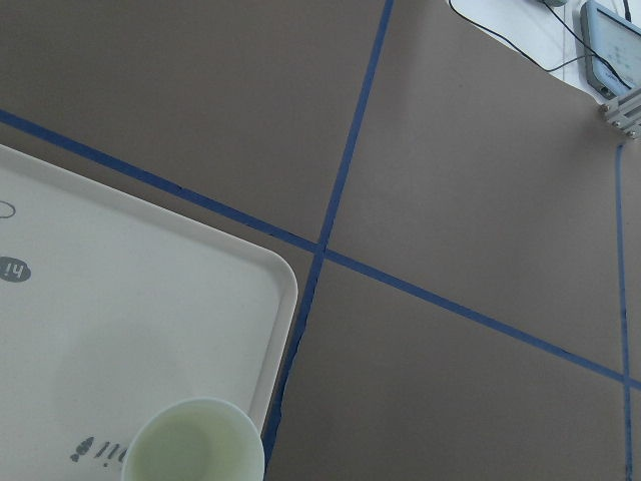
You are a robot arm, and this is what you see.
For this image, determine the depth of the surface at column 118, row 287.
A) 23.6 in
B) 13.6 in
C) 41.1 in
B
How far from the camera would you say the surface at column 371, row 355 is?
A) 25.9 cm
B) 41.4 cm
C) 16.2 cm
B
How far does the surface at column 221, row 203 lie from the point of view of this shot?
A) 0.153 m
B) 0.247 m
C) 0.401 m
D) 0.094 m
C
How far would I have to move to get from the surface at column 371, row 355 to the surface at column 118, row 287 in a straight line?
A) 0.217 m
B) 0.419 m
A
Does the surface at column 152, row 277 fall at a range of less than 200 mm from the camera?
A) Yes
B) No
B
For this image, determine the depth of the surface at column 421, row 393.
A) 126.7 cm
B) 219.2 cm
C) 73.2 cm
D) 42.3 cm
D
